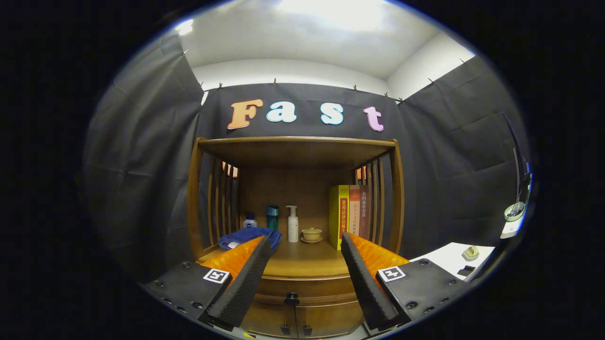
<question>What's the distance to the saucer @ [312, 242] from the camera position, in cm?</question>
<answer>64.3 centimeters.</answer>
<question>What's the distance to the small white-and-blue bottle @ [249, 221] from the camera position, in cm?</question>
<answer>67.7 centimeters.</answer>
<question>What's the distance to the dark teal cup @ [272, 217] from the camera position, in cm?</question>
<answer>69.0 centimeters.</answer>
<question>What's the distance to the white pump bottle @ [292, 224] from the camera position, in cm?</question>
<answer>69.6 centimeters.</answer>
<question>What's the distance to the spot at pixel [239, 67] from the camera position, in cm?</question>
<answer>182.1 centimeters.</answer>
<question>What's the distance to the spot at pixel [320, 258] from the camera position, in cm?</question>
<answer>47.7 centimeters.</answer>
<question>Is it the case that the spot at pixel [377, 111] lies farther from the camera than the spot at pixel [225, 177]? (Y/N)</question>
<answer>Y.</answer>
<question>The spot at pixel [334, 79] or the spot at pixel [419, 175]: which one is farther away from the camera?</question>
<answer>The spot at pixel [334, 79].</answer>
